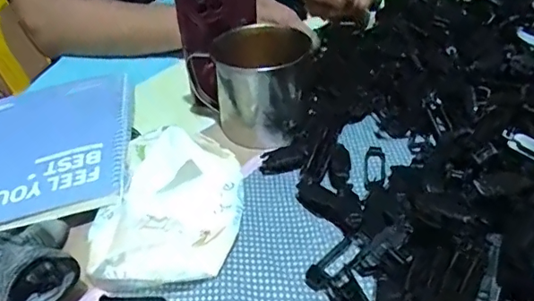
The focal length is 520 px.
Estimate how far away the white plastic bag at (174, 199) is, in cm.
39.8
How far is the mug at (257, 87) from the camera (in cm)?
50.5
